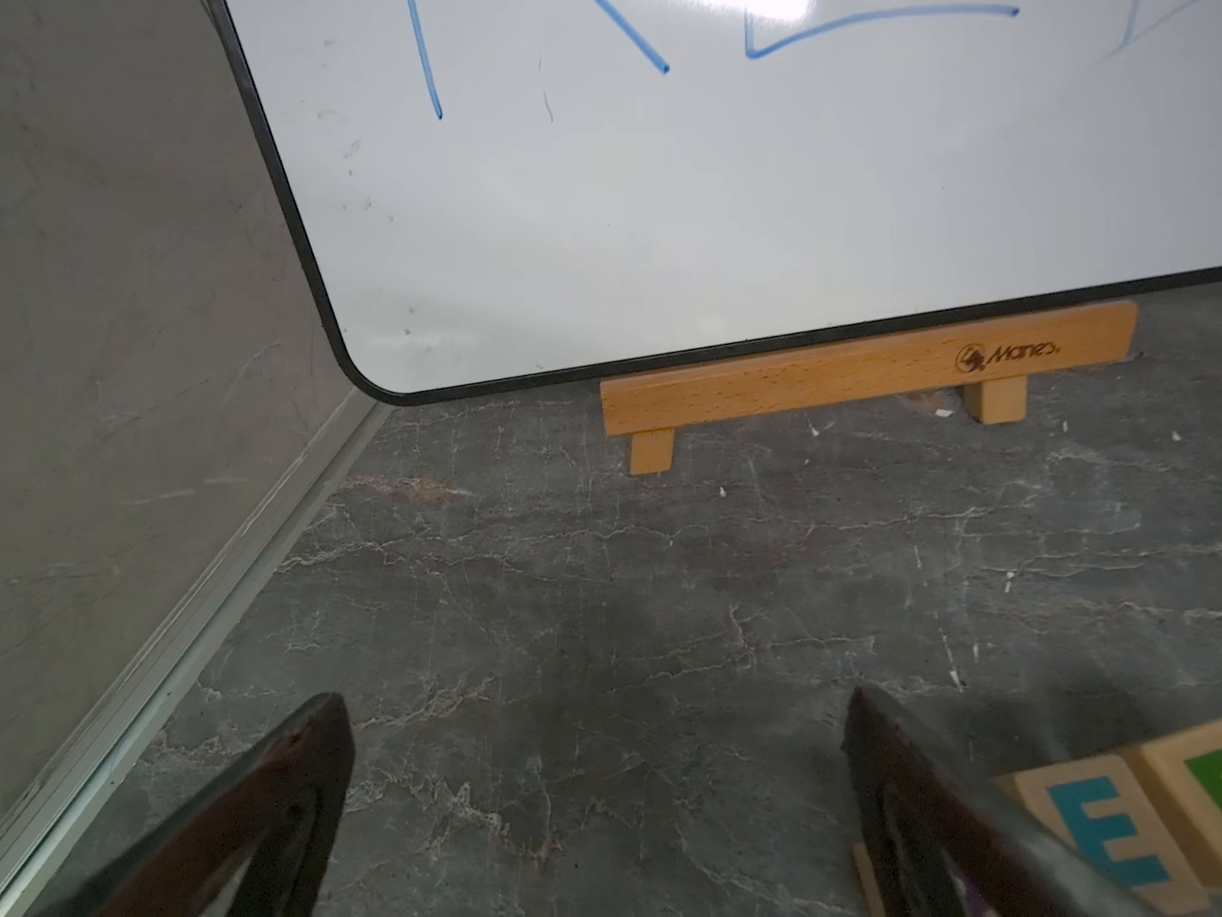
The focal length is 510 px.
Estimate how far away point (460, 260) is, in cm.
18.8
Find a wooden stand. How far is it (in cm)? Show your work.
Location: (986, 354)
Opposite edges: (606, 427), (1127, 352)
Apparent span = √((1127 - 606)² + (427 - 352)²) = 526 px
True span ≈ 18.9 cm
Depth = focal length × true span / apparent span = 510 × 18.9 / 526 = 18.3 cm
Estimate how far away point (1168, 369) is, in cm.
23.4
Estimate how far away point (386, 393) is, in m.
0.208
